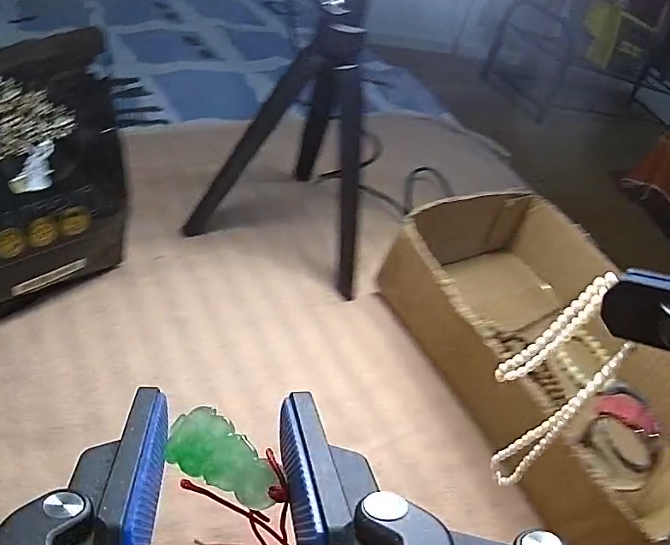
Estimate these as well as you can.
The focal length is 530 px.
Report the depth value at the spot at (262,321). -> approx. 32.6 cm
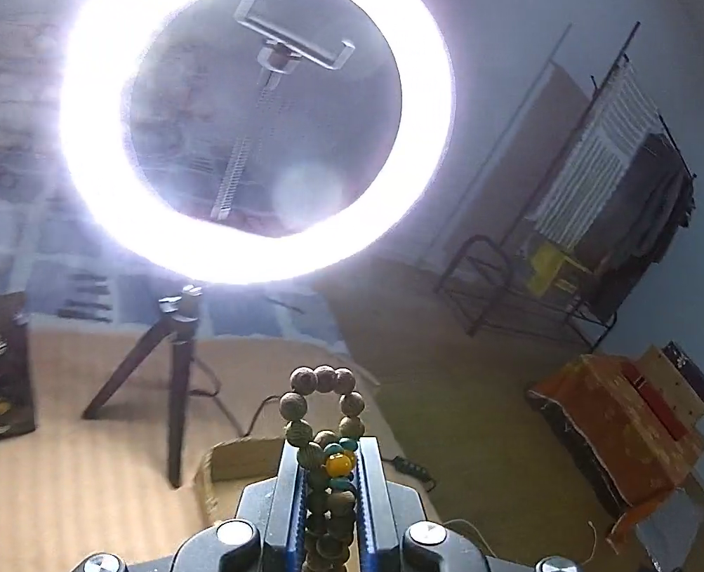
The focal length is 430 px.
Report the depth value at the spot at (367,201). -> approx. 31.0 cm
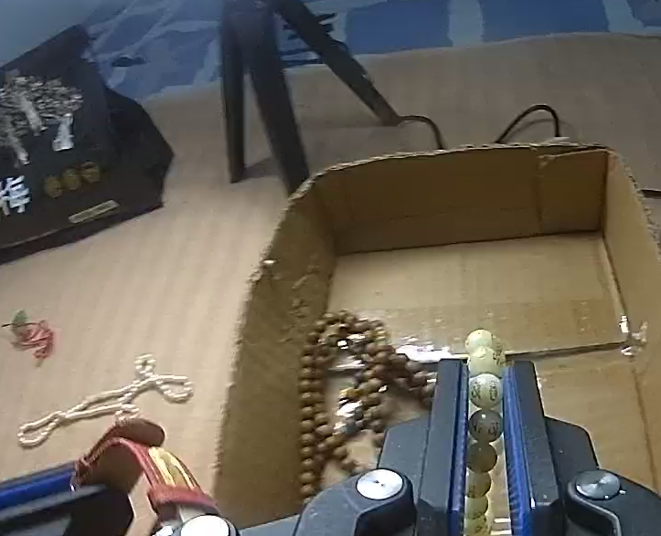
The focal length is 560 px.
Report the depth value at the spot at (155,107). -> approx. 54.6 cm
